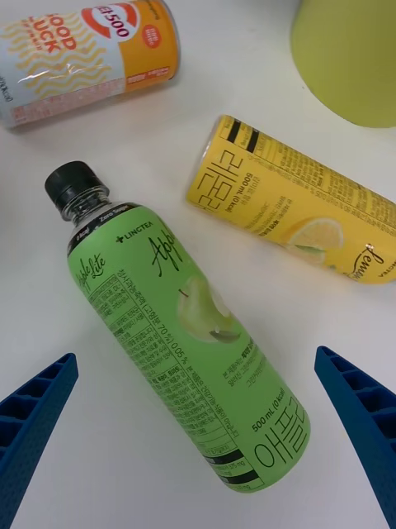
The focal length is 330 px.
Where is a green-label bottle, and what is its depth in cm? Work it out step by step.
Pixel: (186, 331)
Edges: (57, 168), (285, 474)
Size in pixels = sqrt((285 - 57)^2 + (474 - 168)^2) = 382 px
Physical size: about 20.5 cm
Depth = focal length * physical size / size in pixels = 330 * 20.5 / 382 = 17.7 cm
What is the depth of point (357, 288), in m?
0.274
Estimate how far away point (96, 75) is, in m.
0.210
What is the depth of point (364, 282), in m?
0.241
